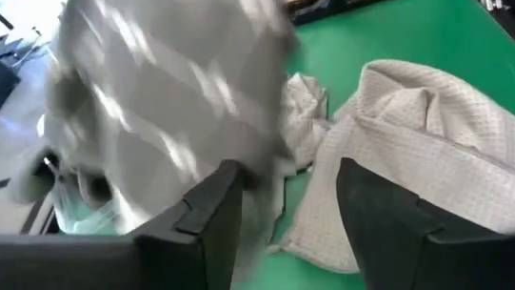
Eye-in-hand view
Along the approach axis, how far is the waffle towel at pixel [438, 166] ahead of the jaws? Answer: About 0.182 metres.
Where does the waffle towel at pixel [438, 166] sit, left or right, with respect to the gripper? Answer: Right.
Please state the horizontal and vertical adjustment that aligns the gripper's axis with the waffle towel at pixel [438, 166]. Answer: 0.171 metres right, 0.094 metres down.
